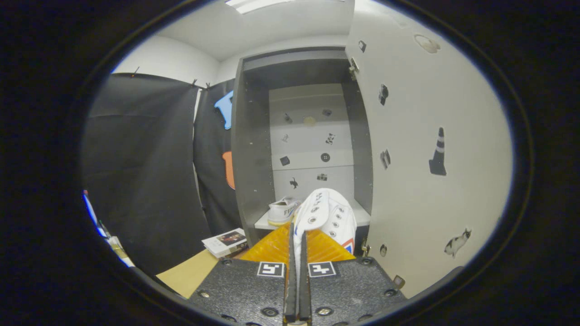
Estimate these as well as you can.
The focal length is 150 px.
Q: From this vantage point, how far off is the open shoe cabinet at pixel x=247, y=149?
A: 417mm.
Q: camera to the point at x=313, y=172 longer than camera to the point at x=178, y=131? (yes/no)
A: No.
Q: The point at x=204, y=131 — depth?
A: 918mm.
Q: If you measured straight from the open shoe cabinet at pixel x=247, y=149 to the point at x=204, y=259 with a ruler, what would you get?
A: 699mm.
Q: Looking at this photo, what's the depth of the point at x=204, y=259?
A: 476mm.
